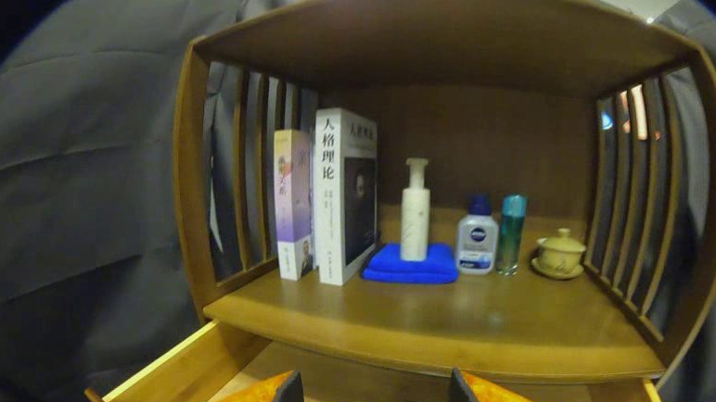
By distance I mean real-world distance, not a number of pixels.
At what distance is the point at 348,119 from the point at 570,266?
1.291 feet

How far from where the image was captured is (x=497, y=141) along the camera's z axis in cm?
48.0

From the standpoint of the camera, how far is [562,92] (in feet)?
1.338

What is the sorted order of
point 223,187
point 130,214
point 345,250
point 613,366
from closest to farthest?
point 613,366 < point 345,250 < point 130,214 < point 223,187

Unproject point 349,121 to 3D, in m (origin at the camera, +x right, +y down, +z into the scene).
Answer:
(-0.013, -0.119, 0.384)

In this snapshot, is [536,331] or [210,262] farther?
[210,262]

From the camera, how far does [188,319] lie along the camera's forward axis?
719 mm

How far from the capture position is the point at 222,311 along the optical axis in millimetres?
297

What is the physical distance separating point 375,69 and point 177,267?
745 mm

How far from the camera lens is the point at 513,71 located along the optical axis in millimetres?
380

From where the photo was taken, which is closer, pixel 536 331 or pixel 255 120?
pixel 536 331

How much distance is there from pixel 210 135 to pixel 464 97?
2.327 feet

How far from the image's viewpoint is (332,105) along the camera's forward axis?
1.894ft

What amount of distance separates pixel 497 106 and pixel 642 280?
393 mm

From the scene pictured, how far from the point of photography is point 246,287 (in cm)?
36.7

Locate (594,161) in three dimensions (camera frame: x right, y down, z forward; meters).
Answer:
(0.401, -0.104, 0.408)

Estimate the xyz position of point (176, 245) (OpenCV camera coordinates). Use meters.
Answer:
(-0.510, 0.116, 0.735)

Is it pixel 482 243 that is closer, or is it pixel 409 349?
pixel 409 349

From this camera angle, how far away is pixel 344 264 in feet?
1.254

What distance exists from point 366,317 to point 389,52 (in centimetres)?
38.3

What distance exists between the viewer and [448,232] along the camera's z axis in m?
0.517

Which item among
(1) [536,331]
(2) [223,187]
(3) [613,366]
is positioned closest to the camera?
(3) [613,366]

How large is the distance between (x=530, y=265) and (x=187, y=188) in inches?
20.33
